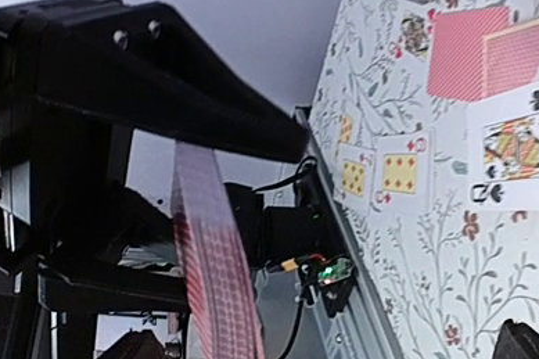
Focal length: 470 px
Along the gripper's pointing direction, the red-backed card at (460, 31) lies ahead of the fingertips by 0.25 m.
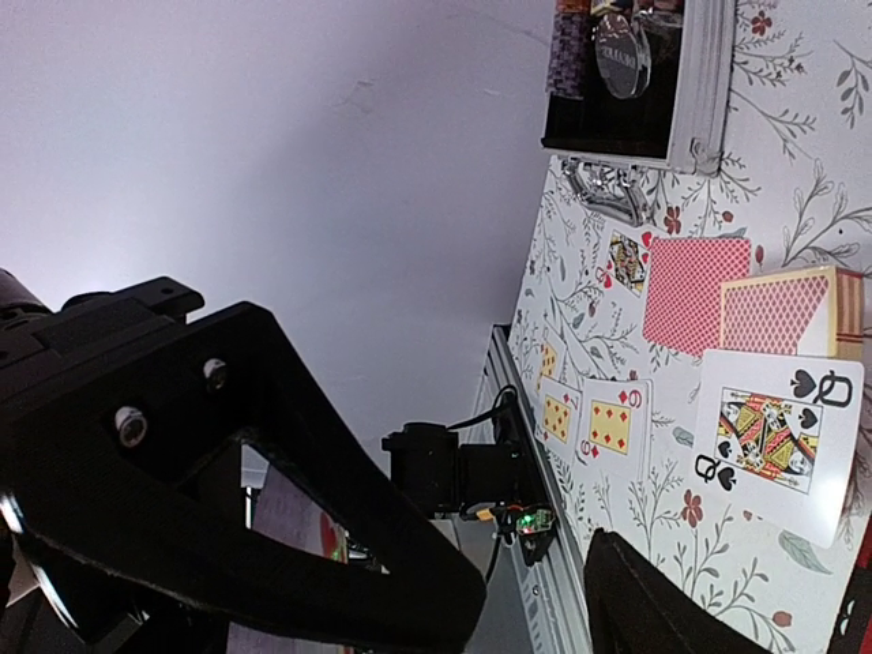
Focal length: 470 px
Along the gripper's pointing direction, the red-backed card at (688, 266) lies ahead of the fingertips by 0.16 m.
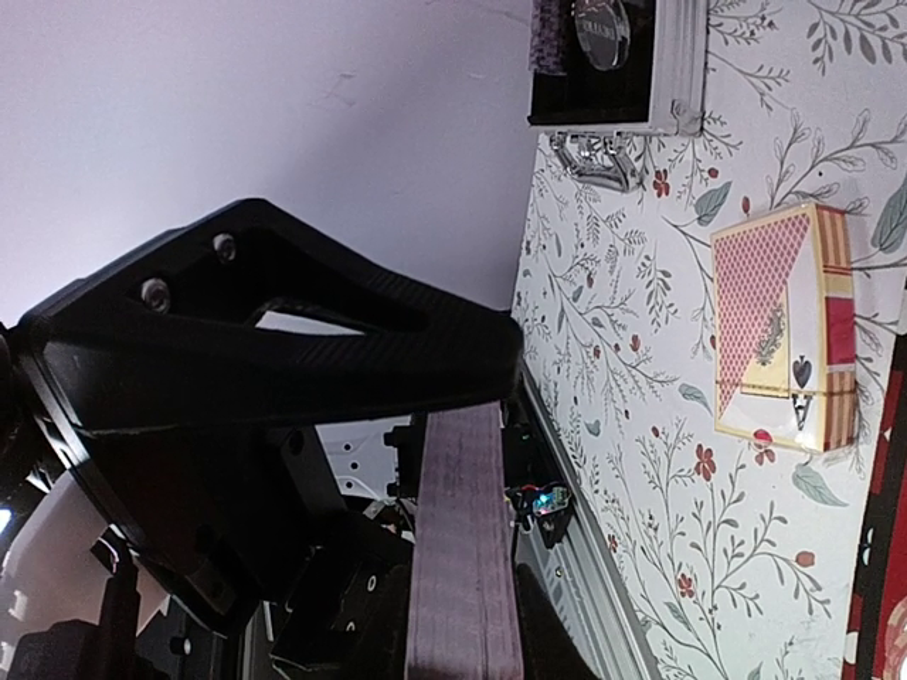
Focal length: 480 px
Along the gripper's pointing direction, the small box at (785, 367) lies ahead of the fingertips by 0.07 m.
